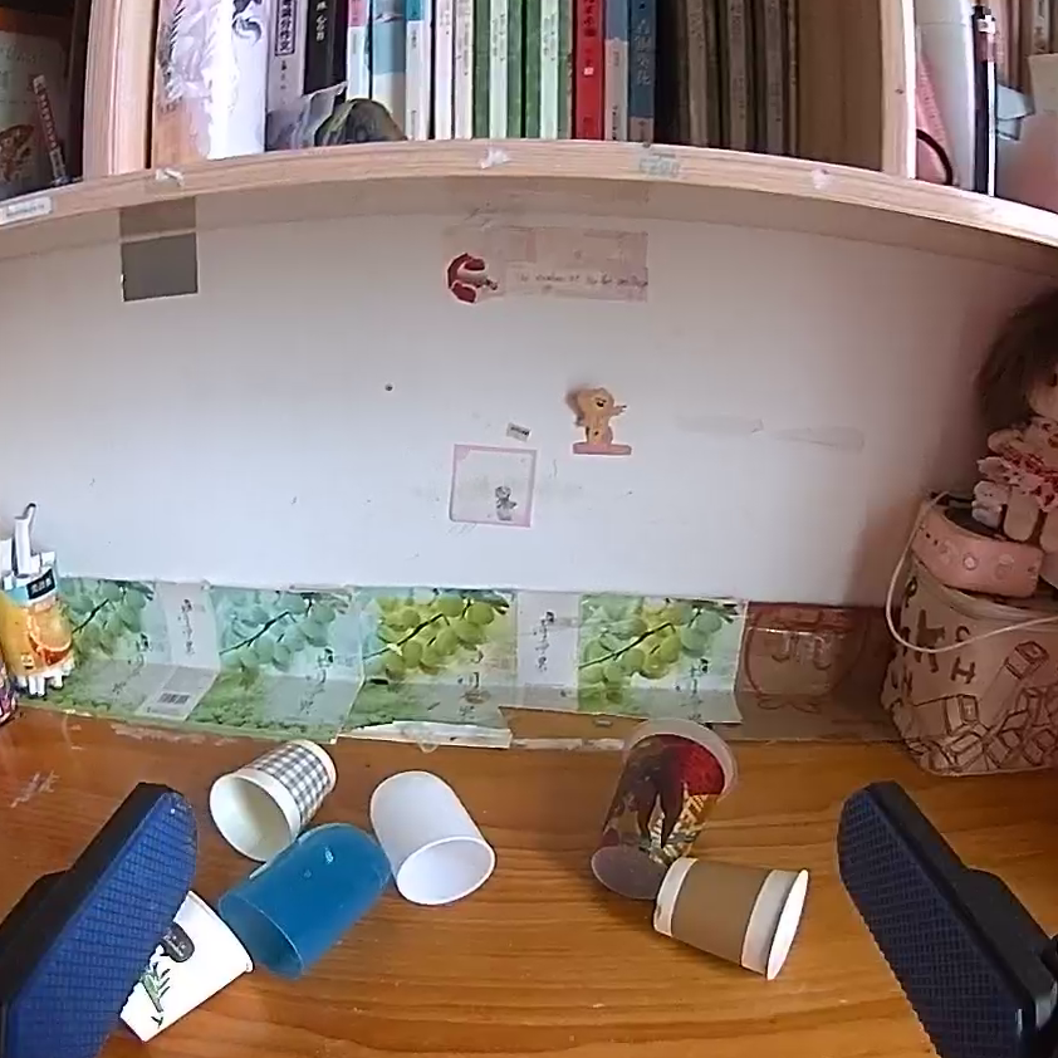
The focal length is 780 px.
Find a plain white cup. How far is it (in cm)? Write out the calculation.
Location: (429, 834)
Edge pixels: (384, 854), (472, 819)
Span in pixels = sqrt((472 - 384)^2 + (854 - 819)^2) = 95 px
Real span ≈ 6.2 cm
Depth = focal length * real span / span in pixels = 780 * 6.2 / 95 = 50.9 cm
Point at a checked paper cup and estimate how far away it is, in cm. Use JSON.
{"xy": [273, 797], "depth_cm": 49.1}
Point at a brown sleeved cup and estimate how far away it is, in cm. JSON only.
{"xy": [731, 912], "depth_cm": 41.1}
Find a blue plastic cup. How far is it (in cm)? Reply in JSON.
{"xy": [307, 896], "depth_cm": 42.0}
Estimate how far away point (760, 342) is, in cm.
60.6
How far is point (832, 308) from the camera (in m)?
0.59
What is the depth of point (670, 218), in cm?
55.7
